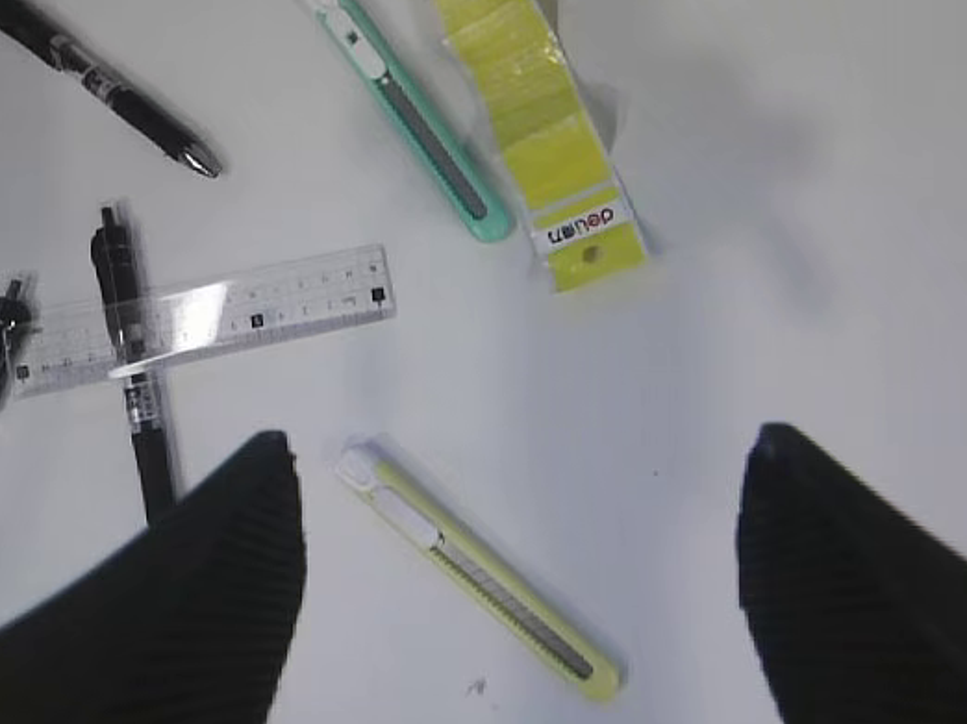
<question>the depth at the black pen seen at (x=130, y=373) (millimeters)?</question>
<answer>370mm</answer>
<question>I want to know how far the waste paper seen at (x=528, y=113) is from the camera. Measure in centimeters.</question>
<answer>33.7cm</answer>
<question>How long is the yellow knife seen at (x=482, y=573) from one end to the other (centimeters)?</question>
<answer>12.9cm</answer>
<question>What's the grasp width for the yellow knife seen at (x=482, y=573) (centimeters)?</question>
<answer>1.7cm</answer>
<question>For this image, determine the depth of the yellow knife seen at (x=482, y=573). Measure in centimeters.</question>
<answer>33.1cm</answer>
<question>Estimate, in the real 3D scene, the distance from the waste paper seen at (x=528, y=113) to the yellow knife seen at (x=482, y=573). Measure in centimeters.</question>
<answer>16.9cm</answer>
